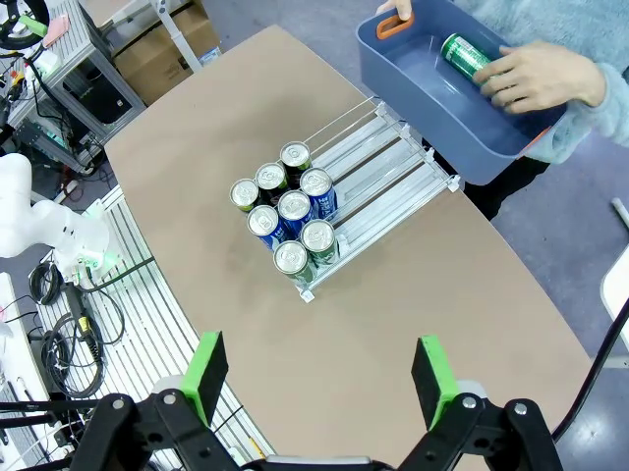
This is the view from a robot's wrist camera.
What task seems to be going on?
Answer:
Drink cans seem to be being moved between a blue bin and a white rack.
Determine the distance from the green can at column 464, row 55 to the spot at column 212, row 57. A rough figure will do.
Answer:
Around 185 cm
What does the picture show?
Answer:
A tan table holds a white rack with rows of drink cans, while a person in a fuzzy light blue top holds a blue bin and a green can beside it, and black and green gripper jaws are in the foreground.
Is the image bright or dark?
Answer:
The image is brightly lit, and the objects on the table are easy to see.
Depth ordering question: the spot at column 512, row 332 in front of the green can at column 464, row 55 relative to the camera? Return a boolean.
Answer:
False
